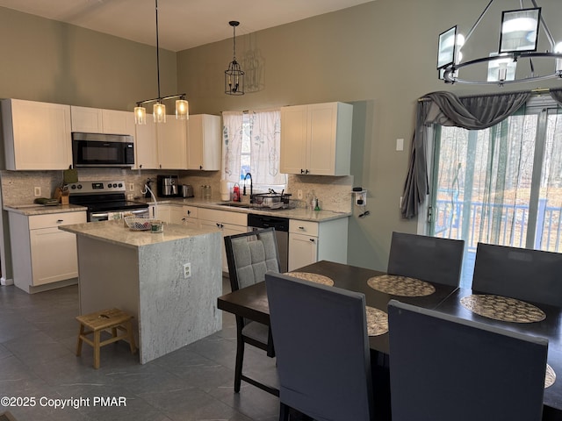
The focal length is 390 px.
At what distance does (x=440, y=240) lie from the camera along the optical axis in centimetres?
266

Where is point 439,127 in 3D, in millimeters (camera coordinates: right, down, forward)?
(1558, -816, 3799)

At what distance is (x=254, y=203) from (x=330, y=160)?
1315 millimetres

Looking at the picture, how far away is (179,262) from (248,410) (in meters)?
1.22

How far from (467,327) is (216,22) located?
4.67m

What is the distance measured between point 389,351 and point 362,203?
2.98 metres

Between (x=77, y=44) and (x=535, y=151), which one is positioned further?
(x=77, y=44)

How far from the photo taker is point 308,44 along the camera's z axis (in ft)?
15.1

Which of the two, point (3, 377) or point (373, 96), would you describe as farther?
point (373, 96)

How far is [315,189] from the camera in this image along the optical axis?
4.71 m

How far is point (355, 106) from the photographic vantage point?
430 cm

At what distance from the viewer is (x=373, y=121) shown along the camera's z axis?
4176 mm

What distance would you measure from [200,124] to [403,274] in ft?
12.4

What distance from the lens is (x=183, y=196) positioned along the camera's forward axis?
6000mm

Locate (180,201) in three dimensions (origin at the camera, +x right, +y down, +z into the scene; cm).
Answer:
(-143, -13, 550)

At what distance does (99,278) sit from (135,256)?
2.25 ft

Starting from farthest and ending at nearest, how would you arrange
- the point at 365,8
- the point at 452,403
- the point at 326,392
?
1. the point at 365,8
2. the point at 326,392
3. the point at 452,403

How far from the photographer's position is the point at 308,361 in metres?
1.65

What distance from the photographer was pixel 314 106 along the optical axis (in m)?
4.23

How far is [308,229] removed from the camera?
403cm

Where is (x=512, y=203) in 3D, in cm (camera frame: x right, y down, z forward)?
(203, -6, 339)

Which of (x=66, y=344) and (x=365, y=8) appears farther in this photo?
(x=365, y=8)

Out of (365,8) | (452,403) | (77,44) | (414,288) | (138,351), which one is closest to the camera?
(452,403)
